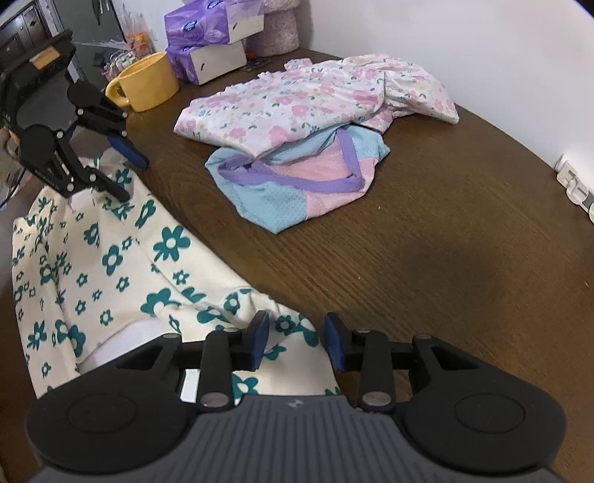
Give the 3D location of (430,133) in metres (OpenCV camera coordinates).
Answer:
(0.152, -0.134, 0.268)

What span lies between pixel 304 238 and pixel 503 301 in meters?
0.17

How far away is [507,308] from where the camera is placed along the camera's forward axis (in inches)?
6.47

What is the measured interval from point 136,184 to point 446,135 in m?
0.35

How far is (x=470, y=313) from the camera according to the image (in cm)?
16.8

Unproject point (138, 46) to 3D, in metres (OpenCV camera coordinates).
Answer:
(-0.954, -1.231, 1.119)

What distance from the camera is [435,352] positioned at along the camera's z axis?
78 millimetres

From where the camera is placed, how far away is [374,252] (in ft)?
0.66

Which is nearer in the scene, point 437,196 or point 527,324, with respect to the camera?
point 527,324

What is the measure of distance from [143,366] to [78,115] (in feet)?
0.96

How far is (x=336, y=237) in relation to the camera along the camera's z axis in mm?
211

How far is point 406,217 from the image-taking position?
21.4cm

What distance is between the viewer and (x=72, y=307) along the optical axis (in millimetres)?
190

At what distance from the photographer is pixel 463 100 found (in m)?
0.30

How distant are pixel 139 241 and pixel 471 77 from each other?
44.1 cm

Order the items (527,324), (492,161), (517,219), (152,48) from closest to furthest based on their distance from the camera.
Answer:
(527,324) < (517,219) < (492,161) < (152,48)

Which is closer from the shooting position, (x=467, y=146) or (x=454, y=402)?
(x=454, y=402)

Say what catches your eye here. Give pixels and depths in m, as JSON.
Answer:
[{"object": "desk", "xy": [446, 242], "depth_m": 0.199}]
